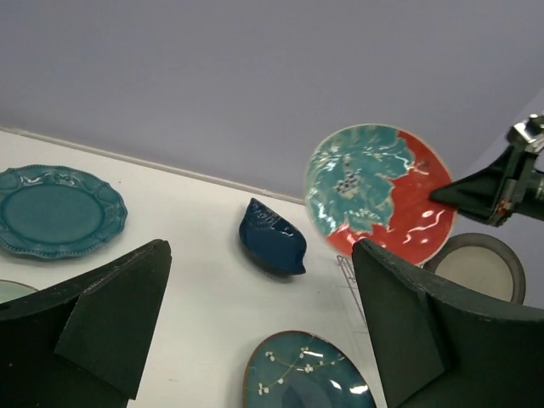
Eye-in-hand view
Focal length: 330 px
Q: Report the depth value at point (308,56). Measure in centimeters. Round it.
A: 68 centimeters.
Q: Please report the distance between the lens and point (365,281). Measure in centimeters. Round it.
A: 13 centimeters.
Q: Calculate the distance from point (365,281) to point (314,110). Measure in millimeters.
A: 678 millimeters.
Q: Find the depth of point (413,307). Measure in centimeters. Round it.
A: 9 centimeters.
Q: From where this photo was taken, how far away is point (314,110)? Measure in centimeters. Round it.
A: 76 centimeters.
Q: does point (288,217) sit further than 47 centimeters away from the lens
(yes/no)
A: Yes.
